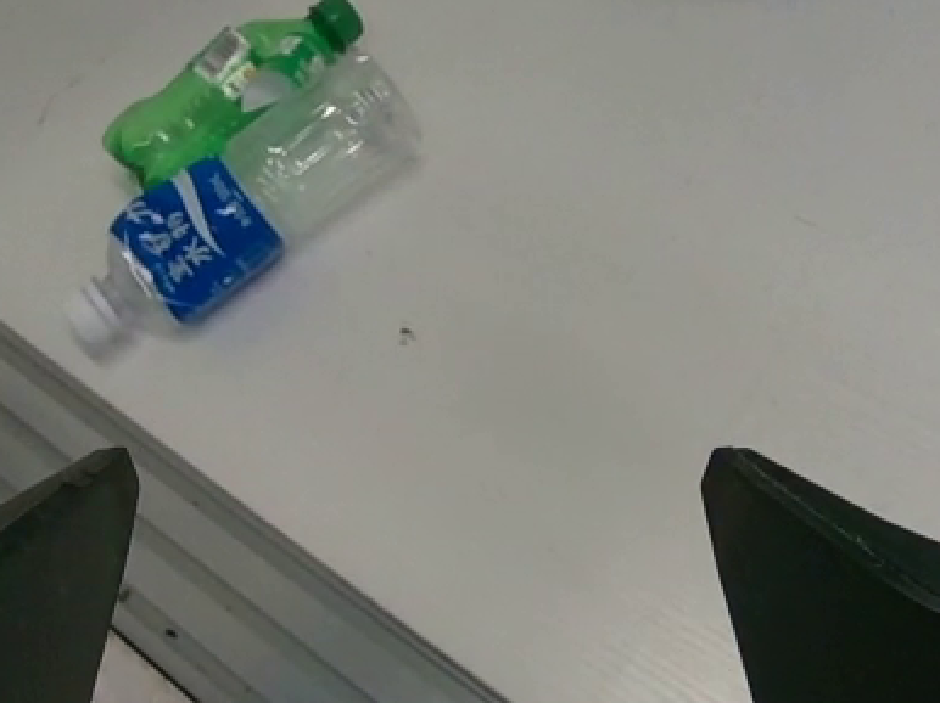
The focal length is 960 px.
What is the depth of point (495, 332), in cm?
47.9
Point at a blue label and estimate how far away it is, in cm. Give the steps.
Pixel: (203, 239)
Edge pixels: (158, 185), (235, 288)
Size in the image = √((235 - 158)² + (288 - 185)²) = 129 px
Actual size ≈ 6.5 cm
Distance = focal length · actual size / size in the image = 960 · 6.5 / 129 = 48.4 cm
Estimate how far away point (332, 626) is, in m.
0.427
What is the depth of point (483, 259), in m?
0.499
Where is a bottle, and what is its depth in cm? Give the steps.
Pixel: (256, 62)
Edge pixels: (205, 47), (257, 114)
Size in the image = √((257 - 205)² + (114 - 47)²) = 85 px
Actual size ≈ 4.7 cm
Distance = focal length · actual size / size in the image = 960 · 4.7 / 85 = 53.1 cm
